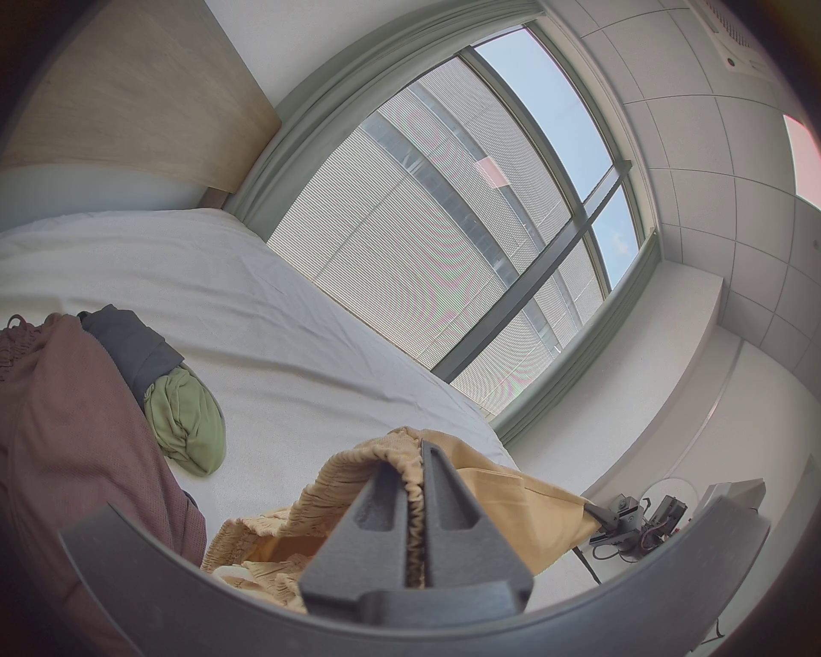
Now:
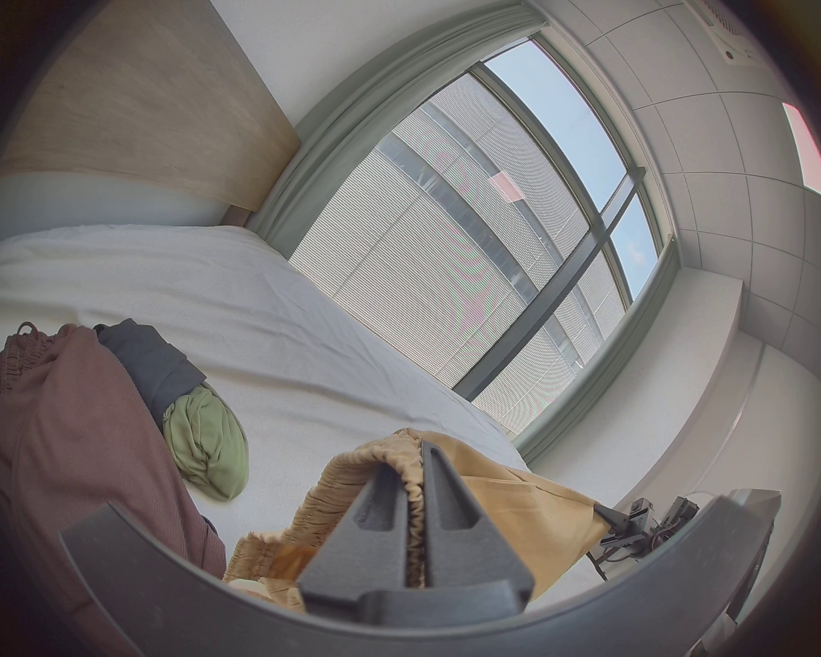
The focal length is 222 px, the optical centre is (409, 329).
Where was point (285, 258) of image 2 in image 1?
[263, 240]
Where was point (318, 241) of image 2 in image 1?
[298, 222]
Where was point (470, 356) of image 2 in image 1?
[450, 339]
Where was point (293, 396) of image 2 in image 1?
[270, 376]
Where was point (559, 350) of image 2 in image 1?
[538, 335]
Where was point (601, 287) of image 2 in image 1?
[582, 275]
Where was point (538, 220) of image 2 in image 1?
[521, 206]
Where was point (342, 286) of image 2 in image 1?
[323, 268]
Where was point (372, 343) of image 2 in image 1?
[351, 325]
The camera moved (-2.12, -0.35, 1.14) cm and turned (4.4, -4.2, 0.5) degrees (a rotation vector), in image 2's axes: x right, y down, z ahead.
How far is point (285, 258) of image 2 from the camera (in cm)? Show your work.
In image 1: (263, 240)
Lens distortion: too large to triangulate
Depth ≈ 96.4 cm
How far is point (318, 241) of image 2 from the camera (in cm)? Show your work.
In image 1: (298, 222)
Lens distortion: too large to triangulate
Depth ≈ 106.3 cm
